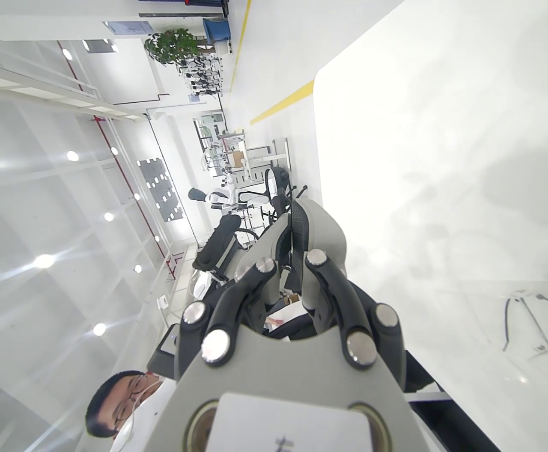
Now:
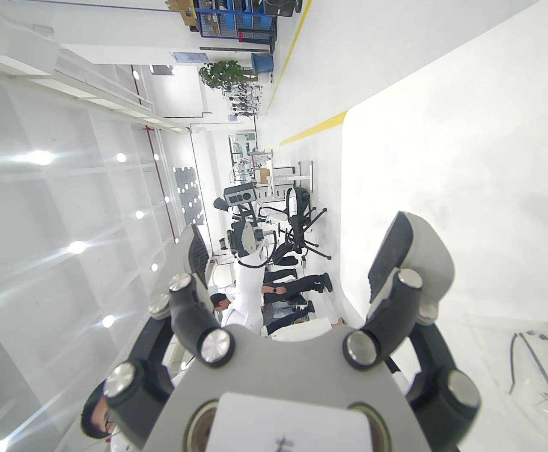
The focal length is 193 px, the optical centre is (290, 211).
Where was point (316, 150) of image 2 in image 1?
[289, 126]
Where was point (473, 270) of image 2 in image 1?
[464, 236]
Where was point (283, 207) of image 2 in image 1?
[263, 189]
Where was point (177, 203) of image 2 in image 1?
[150, 199]
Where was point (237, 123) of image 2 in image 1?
[200, 104]
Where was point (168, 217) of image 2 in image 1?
[142, 215]
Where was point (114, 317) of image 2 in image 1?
[105, 325]
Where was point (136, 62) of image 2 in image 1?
[63, 37]
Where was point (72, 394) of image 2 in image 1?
[77, 404]
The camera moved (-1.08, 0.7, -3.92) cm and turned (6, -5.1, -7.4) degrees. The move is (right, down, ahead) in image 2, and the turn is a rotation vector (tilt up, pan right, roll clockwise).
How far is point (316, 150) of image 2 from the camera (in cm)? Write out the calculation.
In image 1: (289, 126)
Lens distortion: small
With the camera's turn undone = (289, 126) rotated by (-6, 5.1, 7.4) degrees = (315, 150)
Disparity in x = 315 - 316 = -1 px, too small to triangulate
Depth ~ 264.0 cm
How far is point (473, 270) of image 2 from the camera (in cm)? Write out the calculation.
In image 1: (464, 236)
Lens distortion: small
With the camera's turn undone = (464, 236) rotated by (-6, 5.1, 7.4) degrees = (497, 287)
Disparity in x = 497 - 473 = 24 px
Pixels from centre = 497 - 290 = 207 px
Depth = (focal length * move right - pixels from centre * move ahead) / disparity = (193 * (-1.08) - 207 * (-3.92)) / 24 = (-208.44 - (-811.44)) / 24 = 603 / 24 = 25.1 cm
